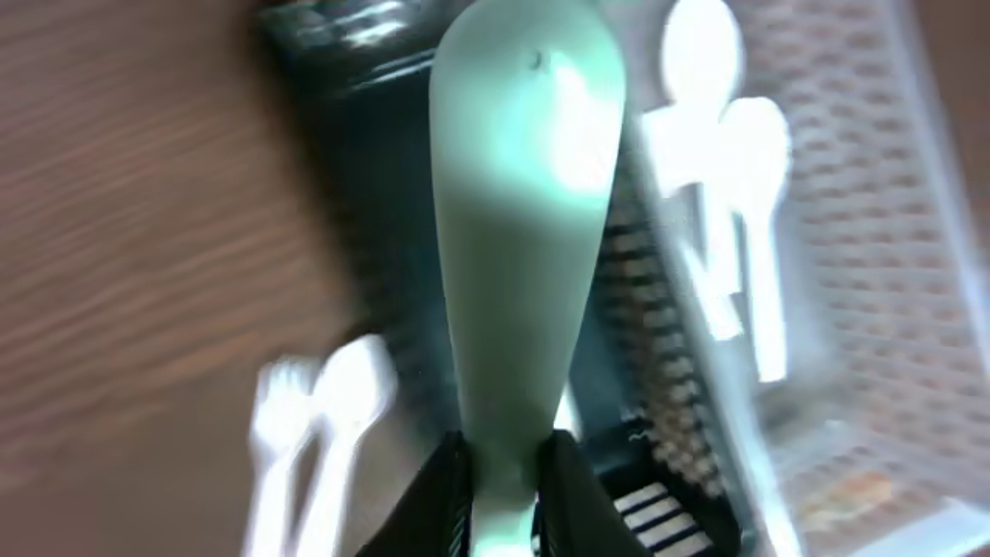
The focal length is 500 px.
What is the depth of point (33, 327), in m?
0.255
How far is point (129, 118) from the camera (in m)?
0.257
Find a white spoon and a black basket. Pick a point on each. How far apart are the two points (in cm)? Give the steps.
White spoon: at (754, 124), depth ~ 29.6 cm
Black basket: at (655, 441), depth ~ 28.1 cm
Difference in the image plane ~ 19.4 cm
Depth difference = 29.6 - 28.1 = 1.5 cm
Straight-line distance = sqrt(difference in the image plane**2 + depth difference**2) = sqrt(19.4**2 + 1.5**2) = 19.5 cm
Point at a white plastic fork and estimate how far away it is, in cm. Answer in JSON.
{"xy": [283, 409], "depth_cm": 27.2}
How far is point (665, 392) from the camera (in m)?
0.252
